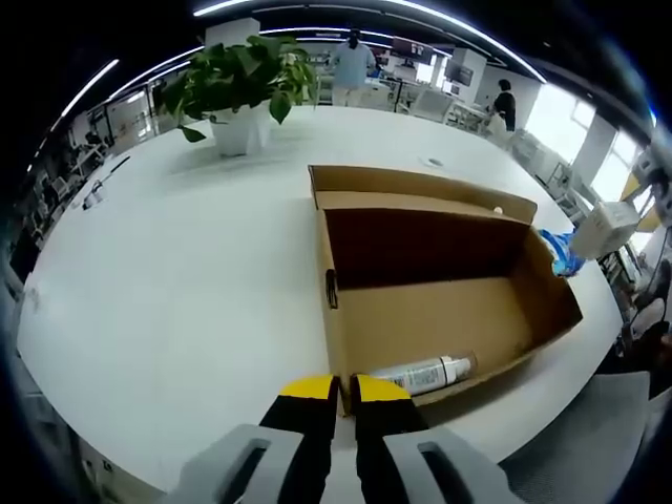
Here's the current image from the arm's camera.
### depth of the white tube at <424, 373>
16.5 centimetres.

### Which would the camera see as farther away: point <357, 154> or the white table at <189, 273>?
Point <357, 154>.

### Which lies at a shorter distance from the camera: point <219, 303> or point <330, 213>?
Point <330, 213>.

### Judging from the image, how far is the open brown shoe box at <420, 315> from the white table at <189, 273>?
28.4 centimetres.

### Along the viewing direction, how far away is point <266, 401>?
16.5 centimetres.

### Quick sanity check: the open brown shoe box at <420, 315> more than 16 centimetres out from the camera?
Yes.

